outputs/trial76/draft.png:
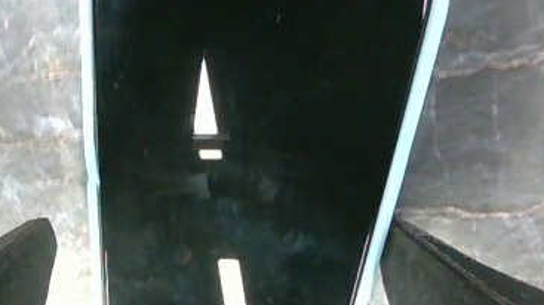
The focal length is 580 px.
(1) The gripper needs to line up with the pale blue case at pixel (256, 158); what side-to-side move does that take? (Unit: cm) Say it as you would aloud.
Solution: one centimetre right
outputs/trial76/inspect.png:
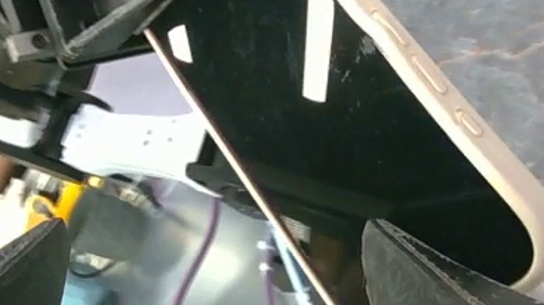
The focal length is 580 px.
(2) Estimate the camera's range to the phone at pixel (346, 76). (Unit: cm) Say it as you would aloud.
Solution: fourteen centimetres
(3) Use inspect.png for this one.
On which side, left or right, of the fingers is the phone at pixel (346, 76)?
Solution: right
